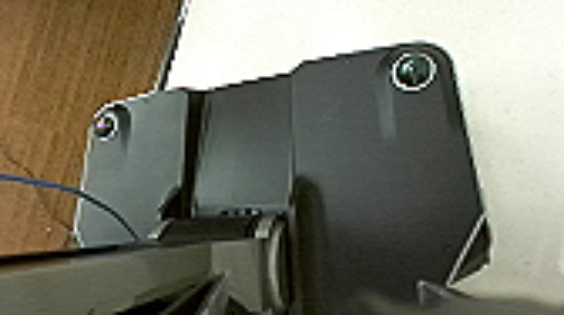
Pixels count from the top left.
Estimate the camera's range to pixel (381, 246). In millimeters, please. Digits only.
372
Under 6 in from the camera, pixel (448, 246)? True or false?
false
